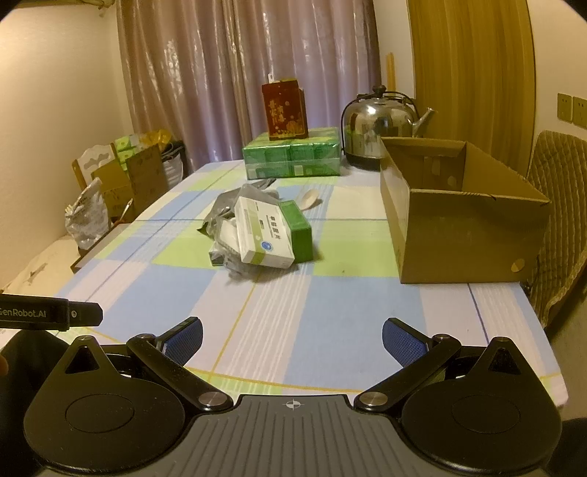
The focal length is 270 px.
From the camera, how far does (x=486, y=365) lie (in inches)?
2.39

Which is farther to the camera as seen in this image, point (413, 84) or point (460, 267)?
point (413, 84)

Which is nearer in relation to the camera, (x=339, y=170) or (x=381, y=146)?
(x=381, y=146)

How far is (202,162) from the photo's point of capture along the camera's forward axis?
1.76 m

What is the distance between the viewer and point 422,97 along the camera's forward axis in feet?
2.27

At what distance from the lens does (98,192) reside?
1067 mm

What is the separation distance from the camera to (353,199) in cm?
56.9

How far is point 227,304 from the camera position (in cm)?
34.0

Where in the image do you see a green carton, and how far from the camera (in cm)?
(297, 229), 37.7 cm

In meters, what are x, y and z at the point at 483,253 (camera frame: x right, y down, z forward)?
(0.239, 0.000, 0.283)

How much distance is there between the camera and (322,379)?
0.782ft

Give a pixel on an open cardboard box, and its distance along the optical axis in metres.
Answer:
[458,228], 0.274 metres

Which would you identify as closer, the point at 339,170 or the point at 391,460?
the point at 391,460

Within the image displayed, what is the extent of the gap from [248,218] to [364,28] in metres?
1.52

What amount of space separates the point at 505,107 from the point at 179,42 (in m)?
1.87

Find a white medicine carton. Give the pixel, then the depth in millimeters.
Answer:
(262, 230), 383 millimeters

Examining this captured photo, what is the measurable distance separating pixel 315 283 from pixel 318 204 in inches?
9.82

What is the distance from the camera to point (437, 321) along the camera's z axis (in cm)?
27.4

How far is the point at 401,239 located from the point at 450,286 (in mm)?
93

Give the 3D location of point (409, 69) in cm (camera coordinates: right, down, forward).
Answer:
(38.8, -61.1, 69.7)
